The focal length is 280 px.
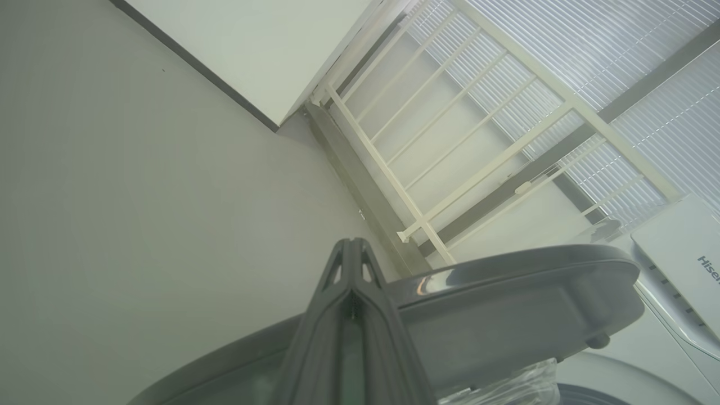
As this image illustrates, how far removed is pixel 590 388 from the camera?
1.246 ft

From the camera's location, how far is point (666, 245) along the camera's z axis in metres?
0.343

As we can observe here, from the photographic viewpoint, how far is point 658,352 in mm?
336

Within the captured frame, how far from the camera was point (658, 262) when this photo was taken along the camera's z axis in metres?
0.344

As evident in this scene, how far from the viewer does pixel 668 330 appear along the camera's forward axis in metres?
0.335
